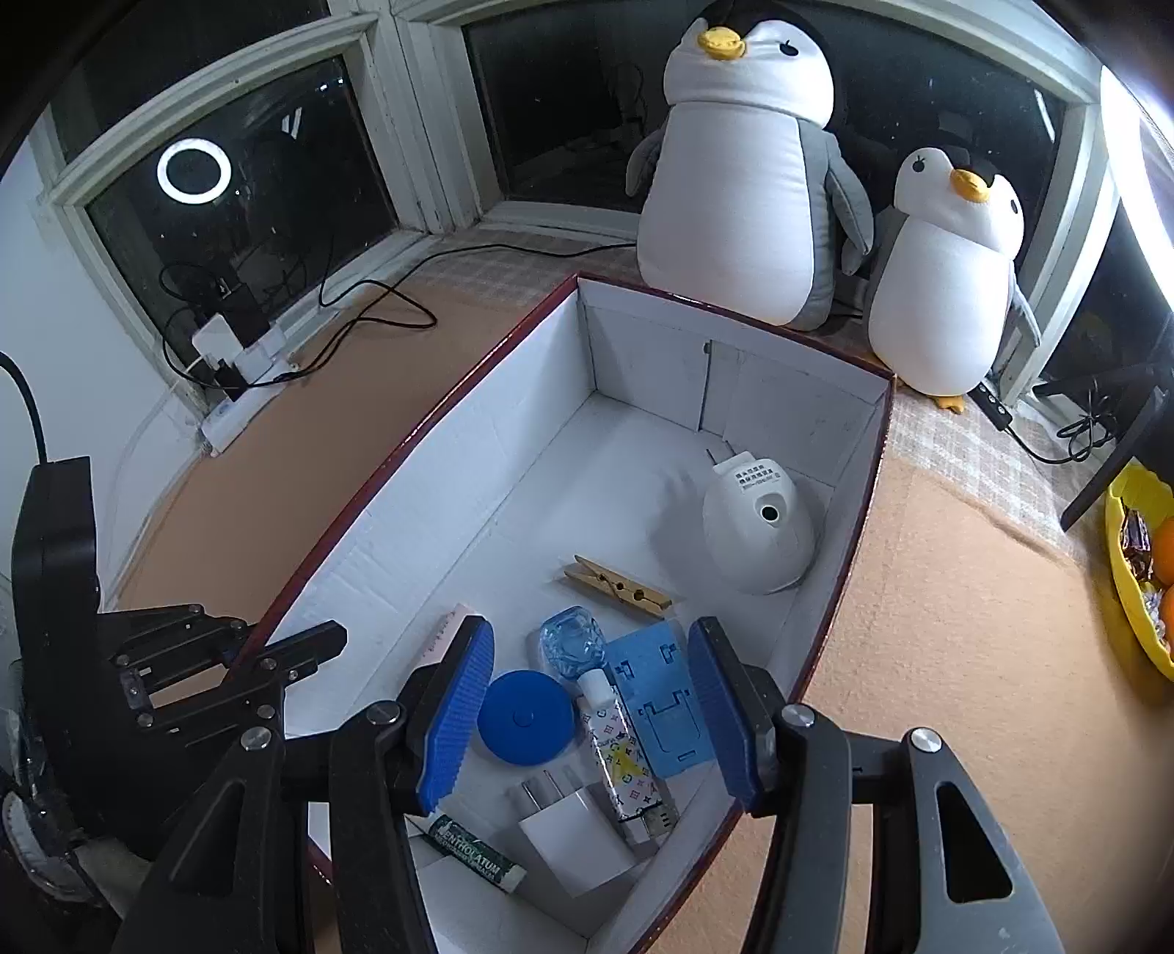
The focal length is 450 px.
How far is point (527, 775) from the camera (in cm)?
20.3
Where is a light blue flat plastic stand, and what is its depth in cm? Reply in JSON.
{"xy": [661, 698], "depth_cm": 20.7}
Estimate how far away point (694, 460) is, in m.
0.289
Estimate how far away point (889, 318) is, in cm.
27.1
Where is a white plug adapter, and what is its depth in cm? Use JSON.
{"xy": [573, 837], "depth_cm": 16.5}
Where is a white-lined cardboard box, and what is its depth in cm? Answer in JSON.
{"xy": [507, 470], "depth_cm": 27.7}
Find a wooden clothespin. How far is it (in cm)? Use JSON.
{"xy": [617, 584], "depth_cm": 24.1}
